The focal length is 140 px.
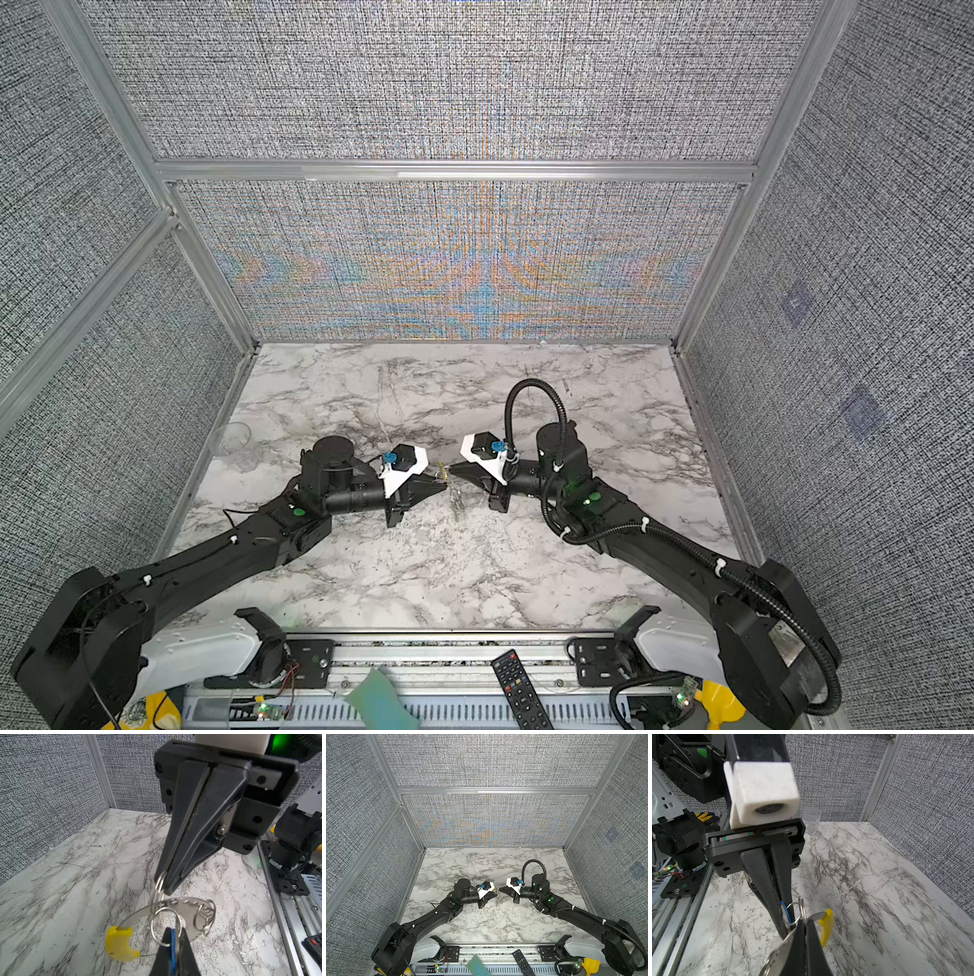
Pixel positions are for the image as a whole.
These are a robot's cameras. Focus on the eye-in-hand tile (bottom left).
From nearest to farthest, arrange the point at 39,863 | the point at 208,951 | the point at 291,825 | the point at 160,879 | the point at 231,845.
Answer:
the point at 160,879, the point at 231,845, the point at 208,951, the point at 291,825, the point at 39,863

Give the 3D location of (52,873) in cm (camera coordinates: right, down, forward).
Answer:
(-32.0, 5.2, 43.3)

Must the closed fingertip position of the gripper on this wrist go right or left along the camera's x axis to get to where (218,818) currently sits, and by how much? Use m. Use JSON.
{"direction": "right", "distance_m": 0.026}

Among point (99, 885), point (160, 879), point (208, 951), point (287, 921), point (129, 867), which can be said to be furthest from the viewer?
point (129, 867)

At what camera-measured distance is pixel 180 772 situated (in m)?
0.091

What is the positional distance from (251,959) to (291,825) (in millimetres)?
280

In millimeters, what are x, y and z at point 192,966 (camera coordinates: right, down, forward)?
(15, 48, 59)

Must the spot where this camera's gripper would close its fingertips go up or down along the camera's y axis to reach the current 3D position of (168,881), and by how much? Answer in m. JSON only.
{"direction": "up", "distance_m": 0.039}

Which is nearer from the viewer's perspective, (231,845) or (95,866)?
(231,845)

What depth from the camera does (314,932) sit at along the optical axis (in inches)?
9.18

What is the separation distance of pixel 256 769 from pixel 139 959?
0.296 metres

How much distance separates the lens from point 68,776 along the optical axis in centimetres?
59.8

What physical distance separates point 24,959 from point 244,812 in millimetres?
419

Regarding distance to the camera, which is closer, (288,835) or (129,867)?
(288,835)

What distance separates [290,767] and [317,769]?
25.66 inches

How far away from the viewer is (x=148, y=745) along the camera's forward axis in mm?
587

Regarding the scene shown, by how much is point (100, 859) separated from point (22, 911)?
0.201 m

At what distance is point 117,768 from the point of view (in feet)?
2.268

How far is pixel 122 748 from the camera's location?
0.630 metres

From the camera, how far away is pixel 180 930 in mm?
84

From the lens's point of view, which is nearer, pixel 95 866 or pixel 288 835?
pixel 288 835

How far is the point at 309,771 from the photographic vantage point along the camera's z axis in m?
0.453

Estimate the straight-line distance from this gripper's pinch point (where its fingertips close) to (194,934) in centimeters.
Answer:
2.5

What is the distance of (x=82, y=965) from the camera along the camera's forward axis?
0.821 ft

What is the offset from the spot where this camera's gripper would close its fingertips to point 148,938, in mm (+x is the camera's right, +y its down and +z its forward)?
(-31, 102, 175)

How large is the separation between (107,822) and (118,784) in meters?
0.231

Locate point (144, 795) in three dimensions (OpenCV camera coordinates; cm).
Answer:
(-7.9, -29.1, 72.1)
